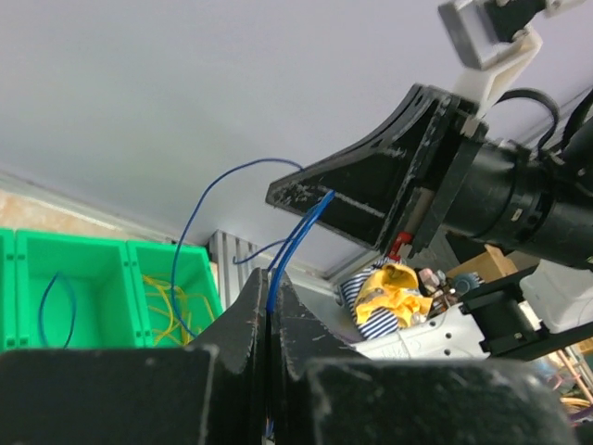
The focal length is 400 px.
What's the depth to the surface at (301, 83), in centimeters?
The depth is 53.5 centimeters.
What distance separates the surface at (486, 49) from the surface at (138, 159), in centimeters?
That's roughly 49.6 centimeters.
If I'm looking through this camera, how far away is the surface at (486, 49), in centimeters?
About 21.5 centimeters.
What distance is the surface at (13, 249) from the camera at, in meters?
About 0.382 meters from the camera.
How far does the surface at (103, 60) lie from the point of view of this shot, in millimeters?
About 461 millimeters.
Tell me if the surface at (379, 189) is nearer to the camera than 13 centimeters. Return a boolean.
false
